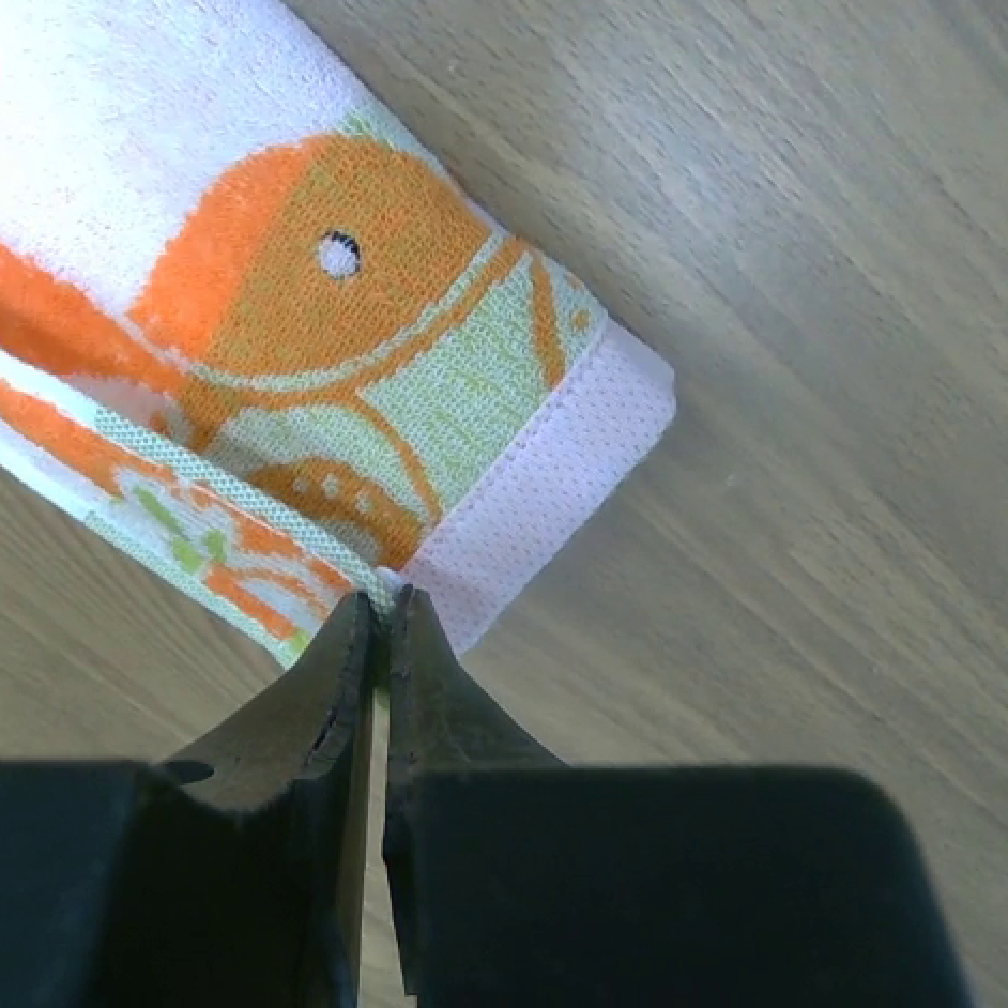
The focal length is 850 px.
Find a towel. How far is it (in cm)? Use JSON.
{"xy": [110, 221], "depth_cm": 16.5}
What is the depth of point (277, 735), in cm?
8.4
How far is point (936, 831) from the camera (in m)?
0.225
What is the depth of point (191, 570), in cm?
18.5
